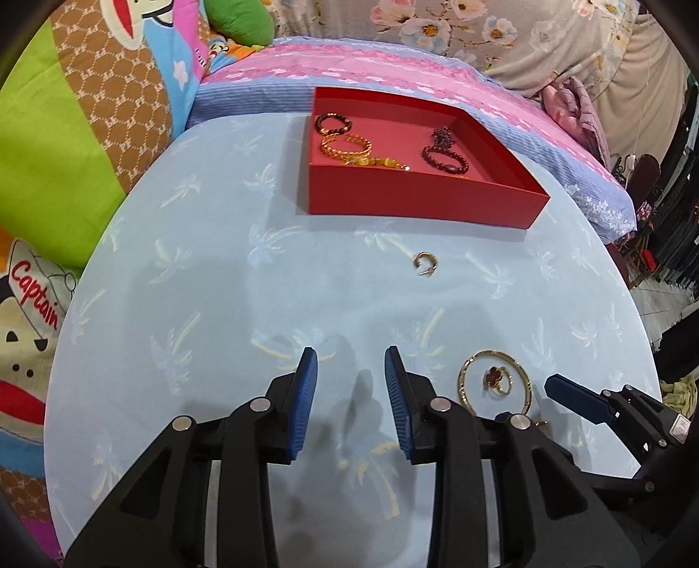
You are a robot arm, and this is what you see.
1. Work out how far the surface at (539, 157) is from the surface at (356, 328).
571 mm
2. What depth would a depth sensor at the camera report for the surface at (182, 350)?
141 mm
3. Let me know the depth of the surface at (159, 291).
160 mm
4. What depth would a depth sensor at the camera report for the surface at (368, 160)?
271 mm
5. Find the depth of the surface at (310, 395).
103 mm
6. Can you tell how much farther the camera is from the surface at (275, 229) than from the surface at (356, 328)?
38 mm
